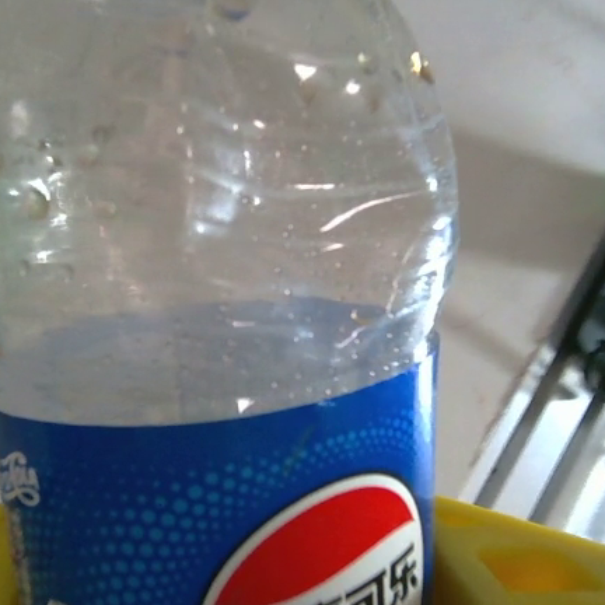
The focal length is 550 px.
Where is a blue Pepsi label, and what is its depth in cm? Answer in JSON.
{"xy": [108, 552], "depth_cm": 5.0}
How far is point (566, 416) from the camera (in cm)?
29.2
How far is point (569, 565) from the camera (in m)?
0.066
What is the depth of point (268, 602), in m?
0.050
